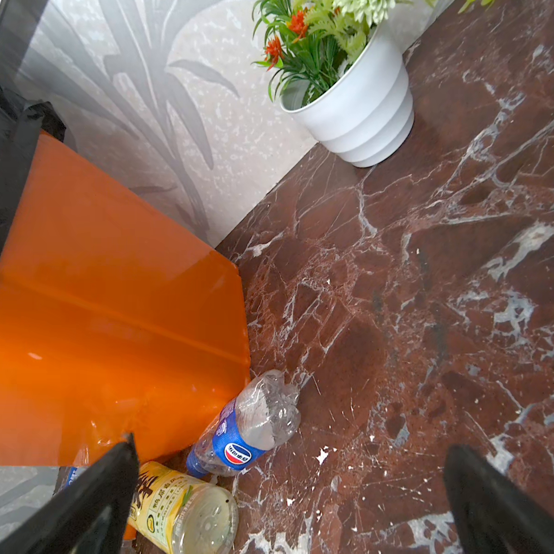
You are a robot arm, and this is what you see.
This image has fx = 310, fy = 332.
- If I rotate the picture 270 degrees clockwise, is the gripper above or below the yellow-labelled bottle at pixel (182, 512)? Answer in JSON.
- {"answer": "above"}
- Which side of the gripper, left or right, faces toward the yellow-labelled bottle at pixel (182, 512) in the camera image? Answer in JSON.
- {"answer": "left"}
